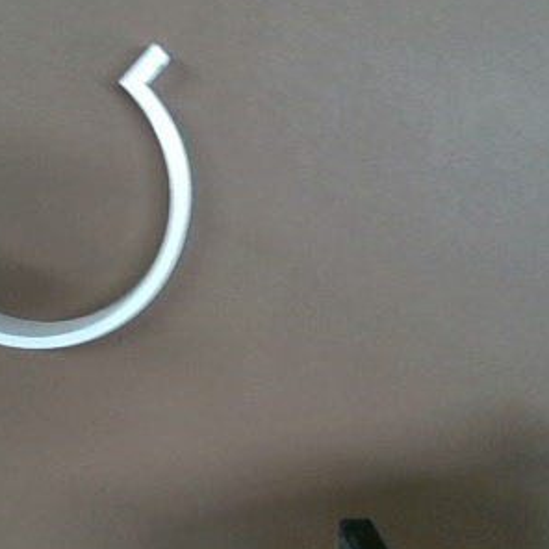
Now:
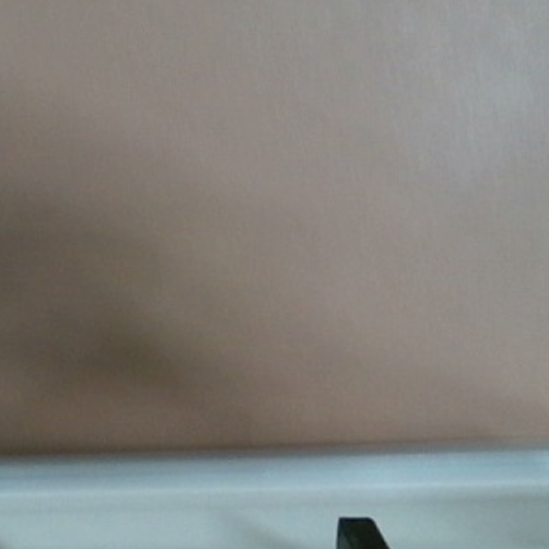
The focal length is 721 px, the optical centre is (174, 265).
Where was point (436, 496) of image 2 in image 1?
out of view
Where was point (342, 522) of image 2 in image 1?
on the gripper
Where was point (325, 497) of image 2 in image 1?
out of view
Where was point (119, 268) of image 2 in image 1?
out of view
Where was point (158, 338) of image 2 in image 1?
out of view
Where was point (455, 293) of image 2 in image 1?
out of view
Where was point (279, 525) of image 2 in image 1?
out of view
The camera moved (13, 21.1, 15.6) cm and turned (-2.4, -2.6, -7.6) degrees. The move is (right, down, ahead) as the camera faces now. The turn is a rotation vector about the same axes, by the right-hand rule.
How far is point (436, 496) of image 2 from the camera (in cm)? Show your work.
Match in image 1: out of view, so can't triangulate
Depth: about 25.0 cm
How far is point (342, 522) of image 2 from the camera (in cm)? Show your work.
Match in image 1: it moves with the camera, so can't triangulate
Depth: about 14.5 cm
